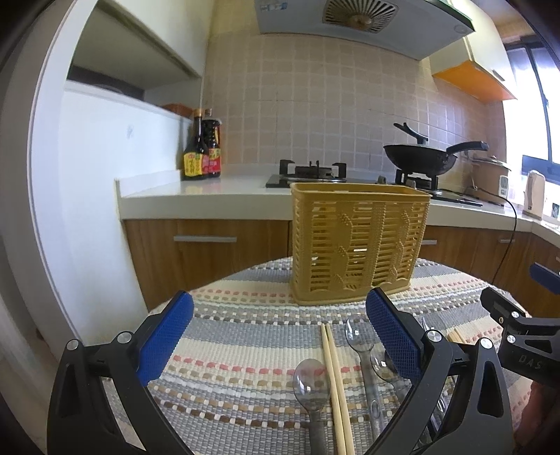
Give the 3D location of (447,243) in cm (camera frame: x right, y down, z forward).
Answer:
(44.2, 2.9, 44.2)

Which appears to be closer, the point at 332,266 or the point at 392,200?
the point at 392,200

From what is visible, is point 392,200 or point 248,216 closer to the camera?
point 392,200

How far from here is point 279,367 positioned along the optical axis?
175 millimetres

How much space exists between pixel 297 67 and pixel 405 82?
1.898ft

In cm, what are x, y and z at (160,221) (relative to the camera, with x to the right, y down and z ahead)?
(-25.9, -2.3, 41.7)

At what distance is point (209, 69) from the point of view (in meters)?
0.779

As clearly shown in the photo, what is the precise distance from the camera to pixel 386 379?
147 mm

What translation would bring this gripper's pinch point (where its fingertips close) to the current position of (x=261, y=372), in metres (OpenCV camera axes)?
(-0.017, 0.095, 0.039)

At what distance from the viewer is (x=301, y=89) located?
82.6 centimetres

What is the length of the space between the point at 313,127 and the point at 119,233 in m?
0.860

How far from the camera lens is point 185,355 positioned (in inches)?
7.06

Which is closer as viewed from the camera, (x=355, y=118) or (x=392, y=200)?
(x=392, y=200)

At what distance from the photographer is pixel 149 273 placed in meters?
0.469

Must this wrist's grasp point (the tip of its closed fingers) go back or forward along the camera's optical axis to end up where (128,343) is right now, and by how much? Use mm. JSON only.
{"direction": "back", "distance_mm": 74}

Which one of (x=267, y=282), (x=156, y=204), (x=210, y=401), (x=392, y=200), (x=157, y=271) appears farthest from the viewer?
(x=157, y=271)

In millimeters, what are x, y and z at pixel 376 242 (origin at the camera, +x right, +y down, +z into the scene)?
(115, 12, 238)

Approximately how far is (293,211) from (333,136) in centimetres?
80.0

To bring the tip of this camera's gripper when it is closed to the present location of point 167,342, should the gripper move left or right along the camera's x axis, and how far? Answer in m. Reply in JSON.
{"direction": "left", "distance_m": 0.048}

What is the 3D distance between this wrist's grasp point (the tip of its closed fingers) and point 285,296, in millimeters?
163

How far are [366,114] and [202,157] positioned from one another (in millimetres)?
767

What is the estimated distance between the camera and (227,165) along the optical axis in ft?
3.082

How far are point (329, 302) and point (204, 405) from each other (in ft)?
0.632

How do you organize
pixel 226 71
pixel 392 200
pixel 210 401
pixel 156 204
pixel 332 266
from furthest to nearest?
1. pixel 226 71
2. pixel 156 204
3. pixel 332 266
4. pixel 392 200
5. pixel 210 401

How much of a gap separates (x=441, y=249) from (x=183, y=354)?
59.2 centimetres

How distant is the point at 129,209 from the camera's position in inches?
15.78

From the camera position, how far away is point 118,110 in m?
0.334
